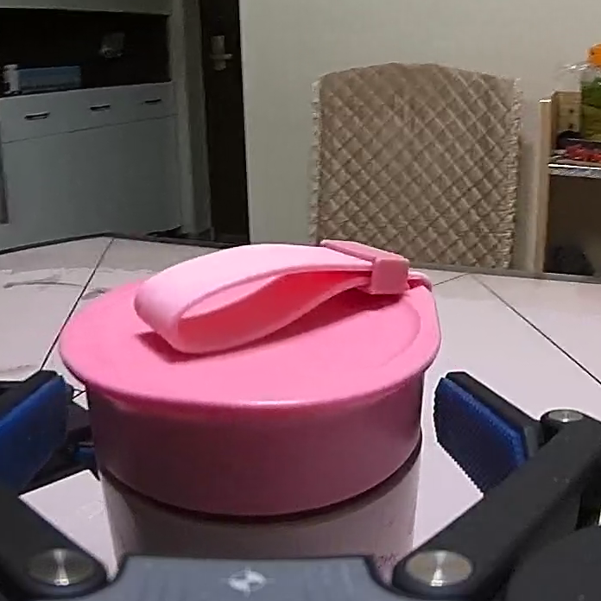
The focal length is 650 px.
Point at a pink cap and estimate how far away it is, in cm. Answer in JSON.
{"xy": [256, 390], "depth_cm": 11.0}
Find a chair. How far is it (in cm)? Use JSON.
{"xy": [416, 166], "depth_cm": 120.6}
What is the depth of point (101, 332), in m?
0.135
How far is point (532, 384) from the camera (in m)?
0.370
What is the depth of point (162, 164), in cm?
317.6
